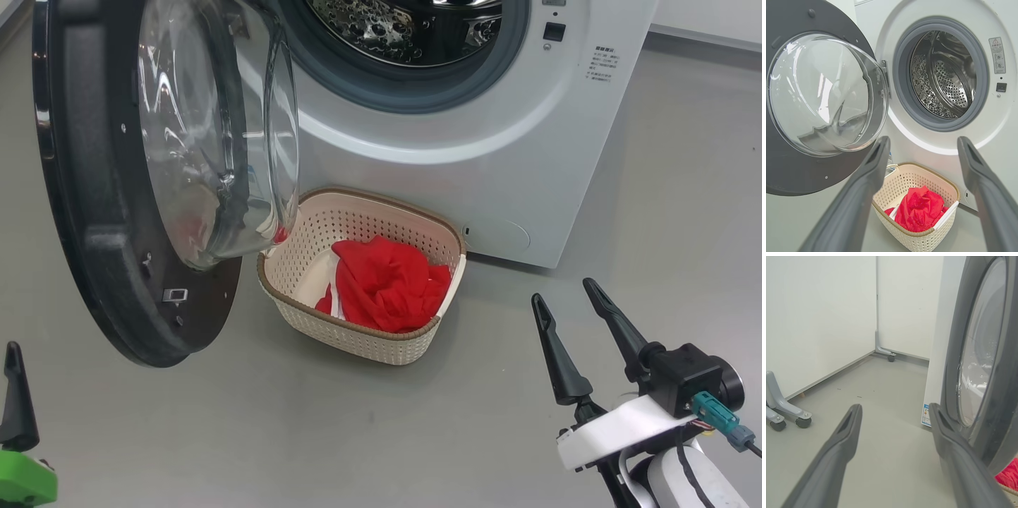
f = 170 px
How far back from the lens is the point at (774, 93) (cm)?
30.3 cm
What's the distance to the point at (920, 84) from the camera position (cm)?
53.3 cm
From the camera's point of view, is the point at (933, 174) more than 100 cm away? (yes/no)
No
Depth to the point at (785, 234), please. Give it in cm.
61.2 cm
Please tell me the depth of the point at (929, 151) as seen from the camera. Give it in cm.
57.3 cm
From where this photo was taken, how far away is the point at (805, 145) (cm)?
36.1 cm
